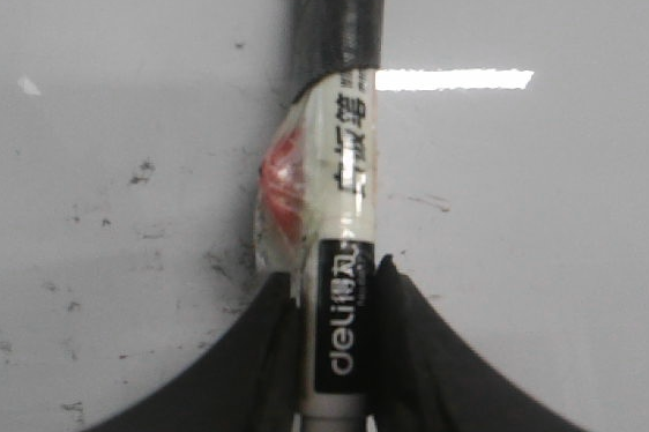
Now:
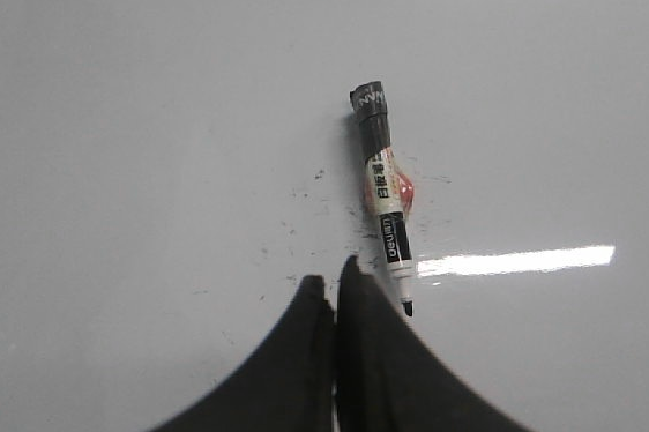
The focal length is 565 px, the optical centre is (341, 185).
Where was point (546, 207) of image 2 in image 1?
[635, 281]
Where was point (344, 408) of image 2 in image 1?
on the gripper
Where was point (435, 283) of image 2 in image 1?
hidden
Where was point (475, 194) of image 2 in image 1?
[496, 245]
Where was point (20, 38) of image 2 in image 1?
out of view
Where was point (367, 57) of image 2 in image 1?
out of view
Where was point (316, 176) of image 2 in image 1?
[135, 177]
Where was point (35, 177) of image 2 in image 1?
out of view
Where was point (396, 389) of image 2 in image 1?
on the gripper
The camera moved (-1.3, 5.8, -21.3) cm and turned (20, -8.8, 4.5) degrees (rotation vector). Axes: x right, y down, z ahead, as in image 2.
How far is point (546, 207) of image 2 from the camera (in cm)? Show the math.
Match in image 1: (635, 281)
Lens distortion: small
With the camera's turn undone = (635, 281) rotated by (-20, 8.8, -4.5) degrees = (825, 496)
Shift in y = 496 - 207 = 289 px
Pixels from centre = 496 - 185 = 311 px
Depth = (focal length * move down - pixels from centre * move ahead) / shift = (565 * 5.8 - 311 * (-21.3)) / 289 = (3277 - (-6624.3)) / 289 = 9901.3 / 289 = 34.3 cm
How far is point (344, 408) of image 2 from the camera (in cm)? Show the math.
Match in image 1: it moves with the camera, so can't triangulate
Depth ≈ 10.4 cm
